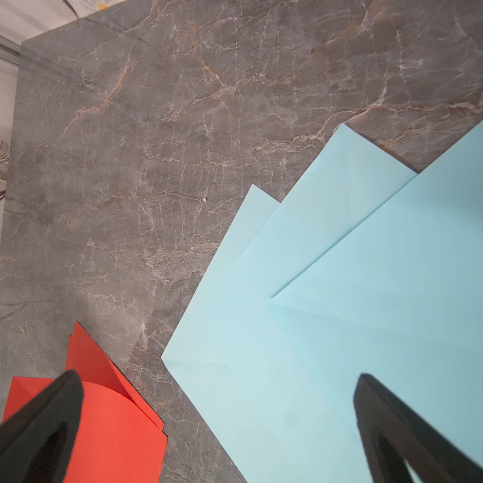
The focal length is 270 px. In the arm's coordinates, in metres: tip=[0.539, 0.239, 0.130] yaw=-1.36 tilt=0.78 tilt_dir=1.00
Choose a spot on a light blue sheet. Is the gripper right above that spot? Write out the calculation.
Light blue sheet: pixel (465, 270)
Where the gripper would land: (313, 320)
Gap right in the image ≈ 0.081 m
Gap up in the image ≈ 0.036 m
Image right, in the arm's axes = (cos(yaw), sin(yaw)) = (cos(-1.36), sin(-1.36)) = (0.209, -0.978)
Image up, in the arm's axes = (-sin(yaw), cos(yaw)) = (0.978, 0.209)
Move = gap right × image right + gap up × image up = 0.081 × (0.209, -0.978) + 0.036 × (0.978, 0.209) = (0.052, -0.072) m
New position = tip + move = (0.539, 0.239) + (0.052, -0.072) = (0.591, 0.167) m
Length of the move = √(0.052² + (-0.072)²) = 0.089 m
Lined up (within 0.02 m)? 0.089 ≥ 0.02, so no
